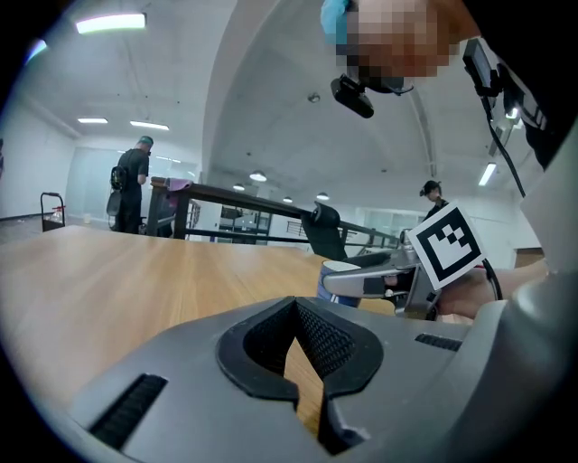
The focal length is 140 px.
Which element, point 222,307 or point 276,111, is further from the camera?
point 276,111

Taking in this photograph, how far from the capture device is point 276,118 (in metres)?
2.75

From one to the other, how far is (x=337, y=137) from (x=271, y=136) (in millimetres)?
1822

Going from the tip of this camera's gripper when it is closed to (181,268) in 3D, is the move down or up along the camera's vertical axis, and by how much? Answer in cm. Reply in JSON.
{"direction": "down", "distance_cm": 4.0}

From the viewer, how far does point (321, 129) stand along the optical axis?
2.96m

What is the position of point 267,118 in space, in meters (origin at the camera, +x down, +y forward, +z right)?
(-2.710, 2.728, -0.578)

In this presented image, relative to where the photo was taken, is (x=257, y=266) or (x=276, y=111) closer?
(x=257, y=266)

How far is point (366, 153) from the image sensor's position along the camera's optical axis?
137.56 inches

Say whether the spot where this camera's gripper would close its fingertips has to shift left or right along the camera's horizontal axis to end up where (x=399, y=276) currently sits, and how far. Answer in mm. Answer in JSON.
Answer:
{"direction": "right", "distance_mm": 112}

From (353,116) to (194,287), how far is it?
367.3 centimetres

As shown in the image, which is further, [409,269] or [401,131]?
[401,131]

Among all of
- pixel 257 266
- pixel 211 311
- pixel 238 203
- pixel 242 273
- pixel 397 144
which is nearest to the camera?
pixel 211 311

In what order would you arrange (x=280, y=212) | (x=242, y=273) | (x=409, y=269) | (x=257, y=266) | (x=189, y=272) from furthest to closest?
1. (x=280, y=212)
2. (x=257, y=266)
3. (x=242, y=273)
4. (x=189, y=272)
5. (x=409, y=269)

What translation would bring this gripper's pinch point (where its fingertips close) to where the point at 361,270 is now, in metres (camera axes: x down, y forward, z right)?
(-0.005, 0.039, 0.075)

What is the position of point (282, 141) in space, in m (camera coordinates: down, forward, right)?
(-2.623, 3.623, -0.280)

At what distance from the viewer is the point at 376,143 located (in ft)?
9.71

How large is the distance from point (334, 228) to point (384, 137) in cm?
341.3

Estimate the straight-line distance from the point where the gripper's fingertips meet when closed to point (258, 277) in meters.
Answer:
0.26

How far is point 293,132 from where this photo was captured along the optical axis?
318.5cm

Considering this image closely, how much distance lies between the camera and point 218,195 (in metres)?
0.66

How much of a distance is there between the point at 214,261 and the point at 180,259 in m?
0.10

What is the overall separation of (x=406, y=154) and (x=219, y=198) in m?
4.81

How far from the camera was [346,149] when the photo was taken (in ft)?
11.70

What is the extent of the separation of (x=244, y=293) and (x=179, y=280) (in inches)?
5.48

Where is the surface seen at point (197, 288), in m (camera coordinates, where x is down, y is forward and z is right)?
(0.113, 0.221, -0.182)

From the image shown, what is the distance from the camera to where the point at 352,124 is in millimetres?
2558

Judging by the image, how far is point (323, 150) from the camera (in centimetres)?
381.1
